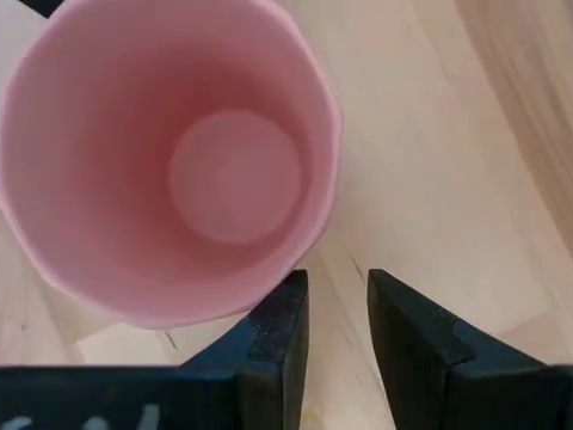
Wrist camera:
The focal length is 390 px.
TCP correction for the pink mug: left: 3 inches, up: 1 inch
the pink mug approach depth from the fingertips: 3 inches
